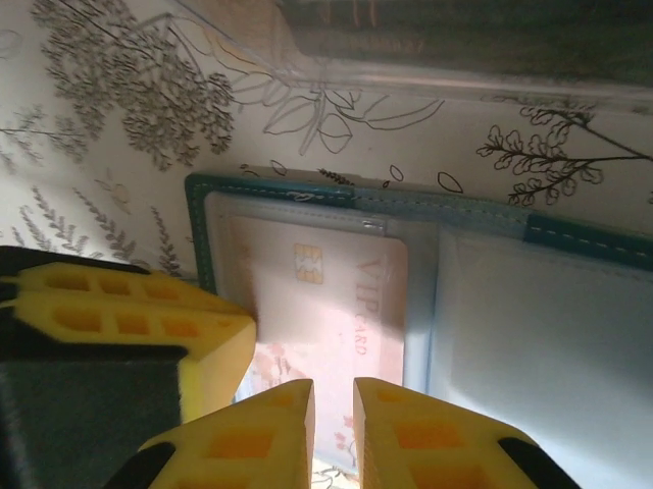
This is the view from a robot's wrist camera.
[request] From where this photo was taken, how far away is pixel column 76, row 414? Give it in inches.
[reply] 3.1 inches
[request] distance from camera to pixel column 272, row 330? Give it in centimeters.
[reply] 12.7 centimeters
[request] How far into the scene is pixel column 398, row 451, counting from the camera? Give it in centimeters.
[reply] 6.0 centimeters
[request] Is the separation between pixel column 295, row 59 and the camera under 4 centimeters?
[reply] nope
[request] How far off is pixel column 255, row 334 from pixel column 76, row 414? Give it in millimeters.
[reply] 57 millimeters
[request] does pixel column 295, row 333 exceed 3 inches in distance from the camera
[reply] yep
